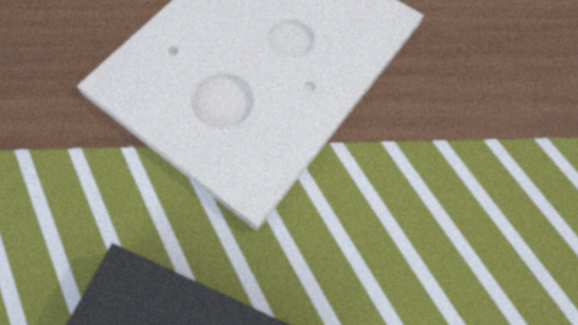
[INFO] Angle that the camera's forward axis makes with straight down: 22°
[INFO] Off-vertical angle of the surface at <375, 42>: 90°
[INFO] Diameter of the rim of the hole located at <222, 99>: 4 centimeters
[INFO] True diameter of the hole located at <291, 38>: 3 centimeters
